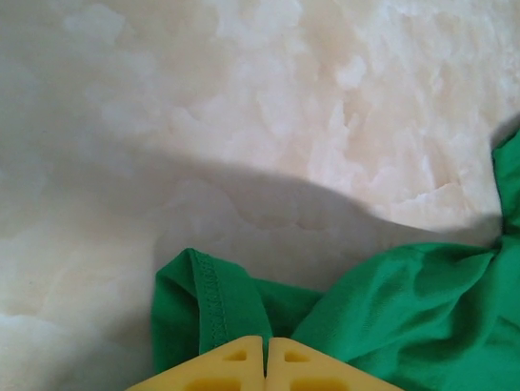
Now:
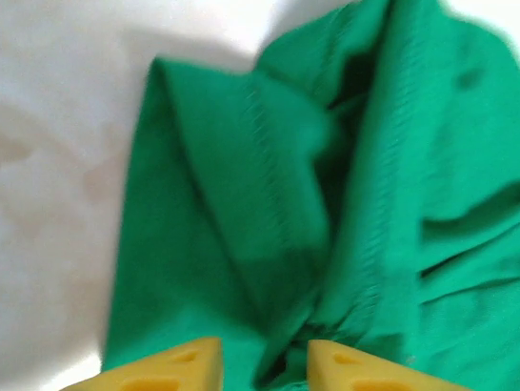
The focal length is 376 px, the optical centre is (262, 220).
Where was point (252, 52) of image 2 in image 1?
out of view
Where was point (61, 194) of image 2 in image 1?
out of view
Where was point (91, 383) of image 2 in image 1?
on the gripper
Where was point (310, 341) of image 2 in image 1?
on the gripper
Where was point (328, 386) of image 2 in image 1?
on the gripper
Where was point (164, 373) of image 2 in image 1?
on the gripper
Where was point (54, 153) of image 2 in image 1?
out of view
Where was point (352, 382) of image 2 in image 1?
on the gripper
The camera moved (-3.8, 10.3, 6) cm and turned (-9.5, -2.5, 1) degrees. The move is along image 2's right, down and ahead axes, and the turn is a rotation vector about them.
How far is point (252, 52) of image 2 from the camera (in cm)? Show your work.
Same point in image 1: out of view, so can't triangulate
Depth by eye ~ 10.7 cm
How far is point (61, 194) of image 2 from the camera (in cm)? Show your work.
Same point in image 1: out of view, so can't triangulate
Depth by eye ~ 8.9 cm
